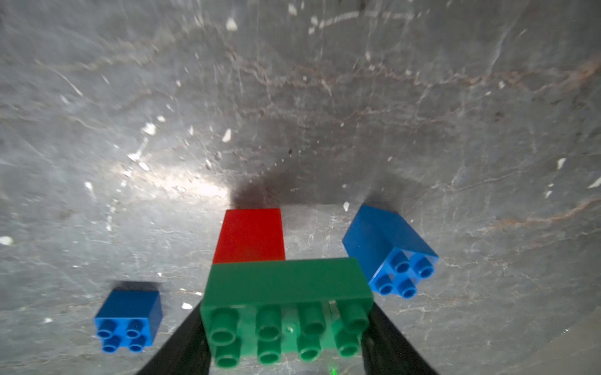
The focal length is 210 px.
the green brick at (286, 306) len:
6.2 centimeters.
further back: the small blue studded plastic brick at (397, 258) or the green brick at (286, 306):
The small blue studded plastic brick.
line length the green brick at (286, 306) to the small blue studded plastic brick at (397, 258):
6.8 centimeters.
